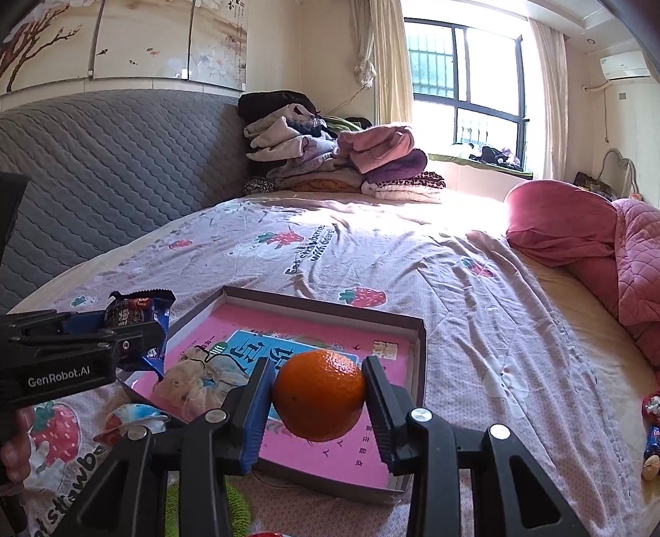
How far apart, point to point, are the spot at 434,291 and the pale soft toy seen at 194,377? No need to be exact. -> Around 39 cm
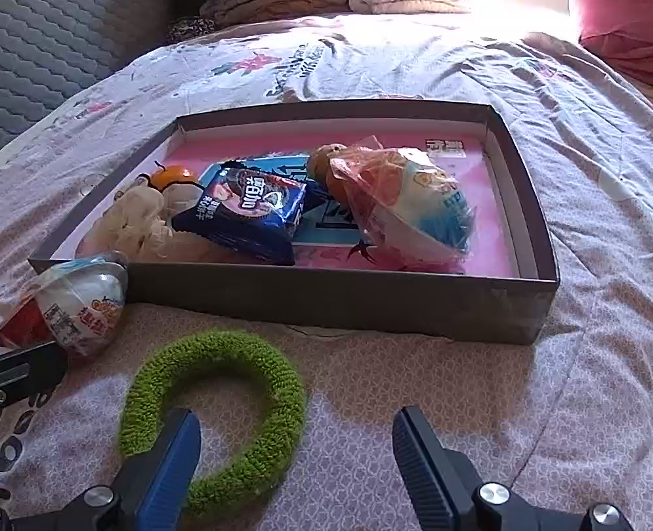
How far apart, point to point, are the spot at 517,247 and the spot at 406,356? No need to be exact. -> Around 9 cm
